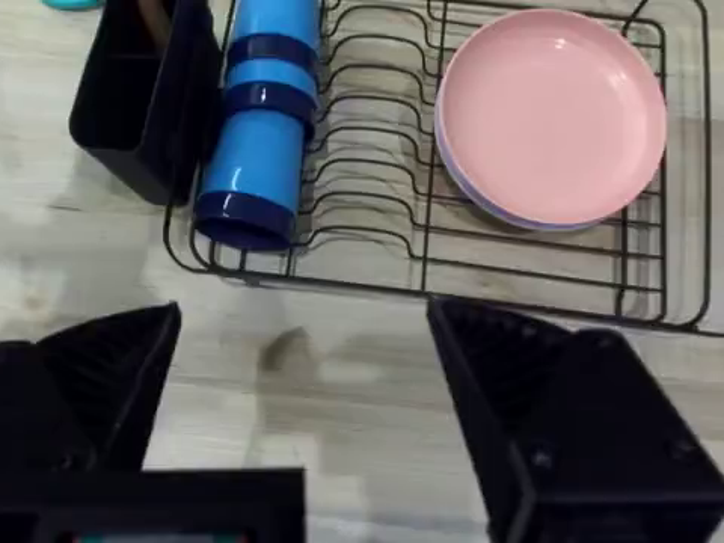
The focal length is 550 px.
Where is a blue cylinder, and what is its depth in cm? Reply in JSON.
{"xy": [261, 121], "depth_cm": 40.0}
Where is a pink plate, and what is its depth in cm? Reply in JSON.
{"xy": [546, 121], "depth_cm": 45.0}
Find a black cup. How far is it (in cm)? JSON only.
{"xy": [131, 91], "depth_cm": 40.8}
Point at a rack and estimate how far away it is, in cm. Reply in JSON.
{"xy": [411, 257], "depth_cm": 46.7}
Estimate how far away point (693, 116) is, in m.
0.491
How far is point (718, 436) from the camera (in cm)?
43.8
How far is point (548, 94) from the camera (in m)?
0.453
